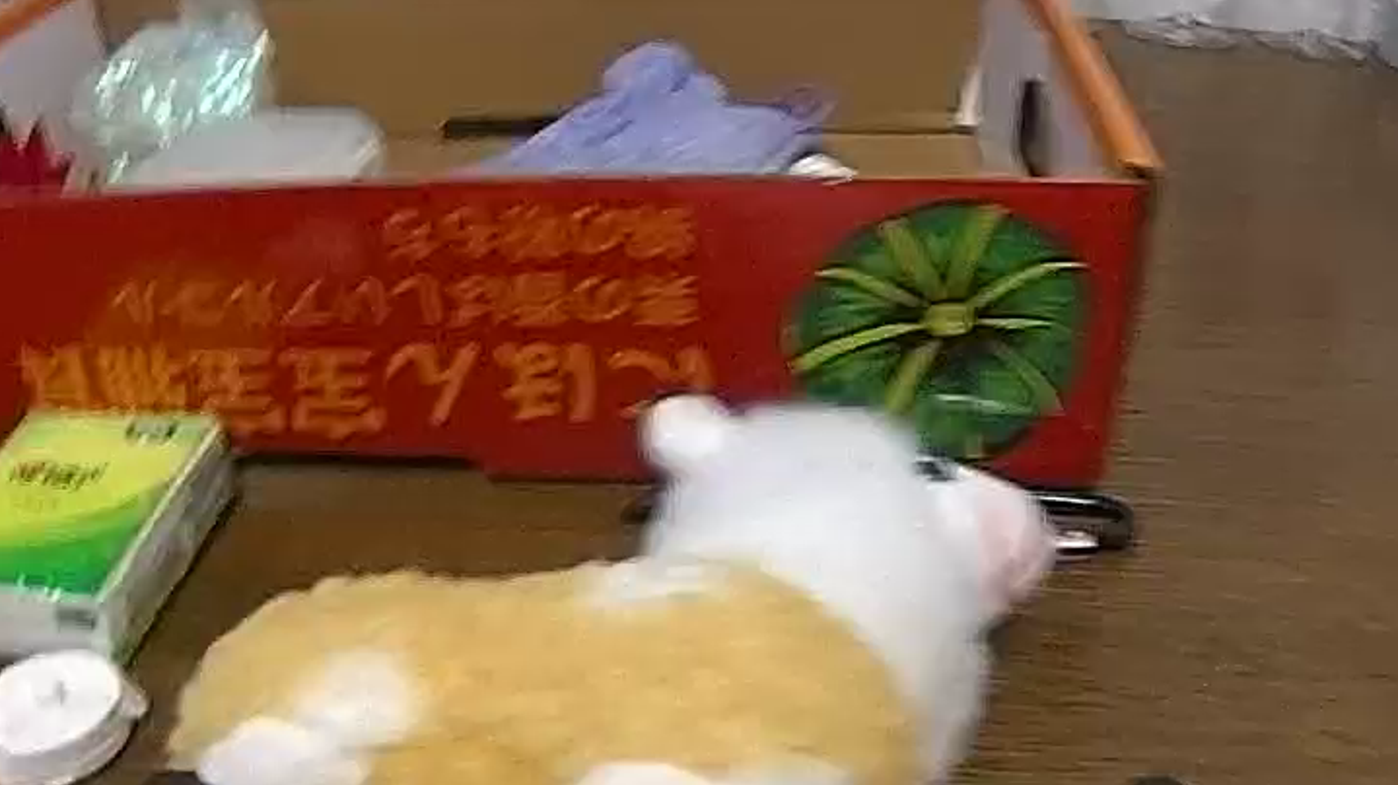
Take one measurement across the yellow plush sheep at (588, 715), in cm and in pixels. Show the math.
Real size ≈ 9.1 cm
Opposite edges: (216, 645), (940, 782)
Size in the image = √((940 − 216)² + (782 − 645)²) = 737 px
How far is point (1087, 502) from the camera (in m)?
0.288
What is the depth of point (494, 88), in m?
0.495
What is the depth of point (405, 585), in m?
0.175
